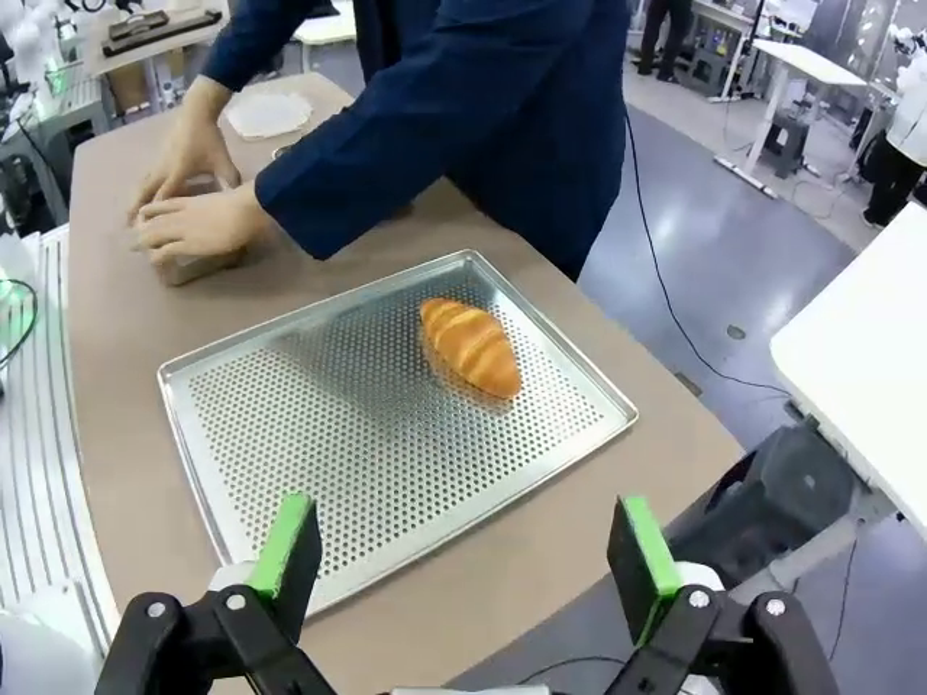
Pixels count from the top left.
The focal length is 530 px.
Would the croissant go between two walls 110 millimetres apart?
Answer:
Yep.
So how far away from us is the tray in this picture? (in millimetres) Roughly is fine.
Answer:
472
